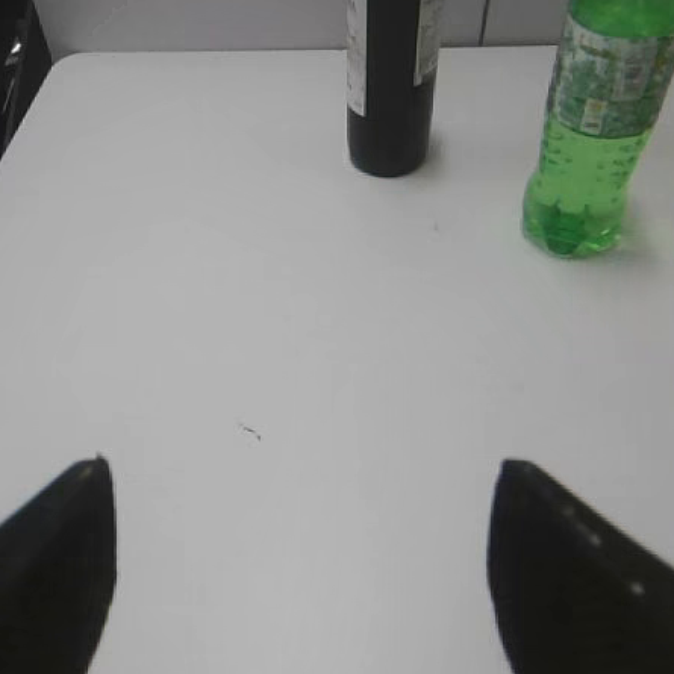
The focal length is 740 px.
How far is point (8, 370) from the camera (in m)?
0.412
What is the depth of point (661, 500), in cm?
35.5
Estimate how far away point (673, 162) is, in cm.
53.3
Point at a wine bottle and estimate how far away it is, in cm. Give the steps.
Location: (391, 67)
Opposite edges: (347, 77), (435, 77)
Apparent size = 435 - 347 = 88 px
Real size ≈ 5.7 cm
Depth = focal length × real size / apparent size = 740 × 5.7 / 88 = 47.9 cm
